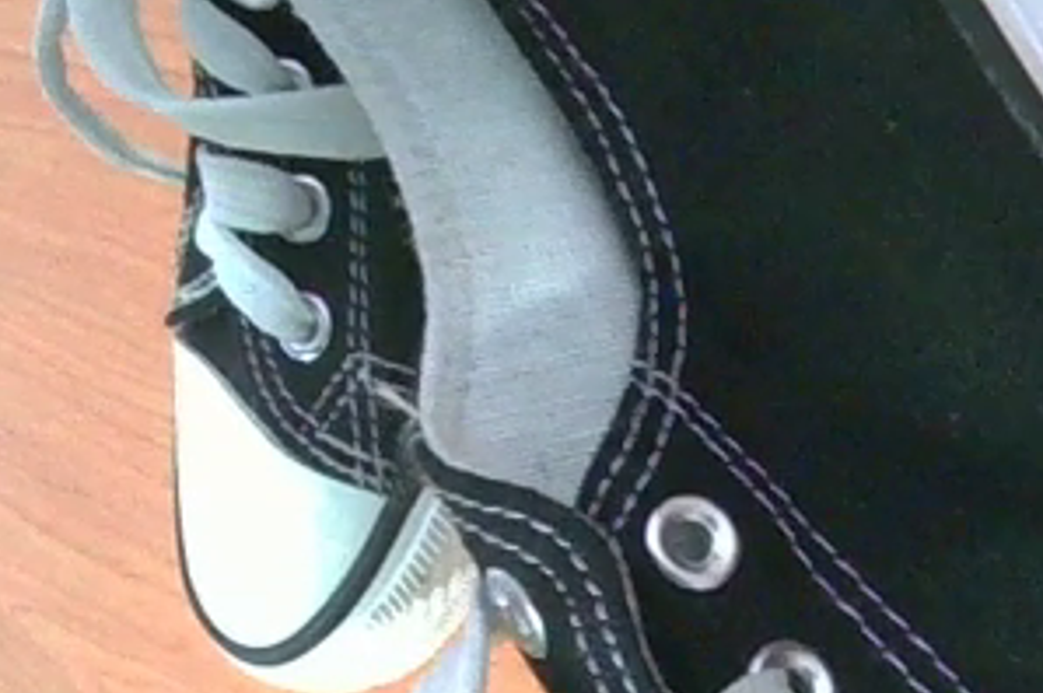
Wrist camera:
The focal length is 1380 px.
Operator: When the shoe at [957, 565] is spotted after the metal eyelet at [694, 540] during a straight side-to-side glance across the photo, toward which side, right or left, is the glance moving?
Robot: Right
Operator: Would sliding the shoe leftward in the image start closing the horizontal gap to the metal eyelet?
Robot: Yes
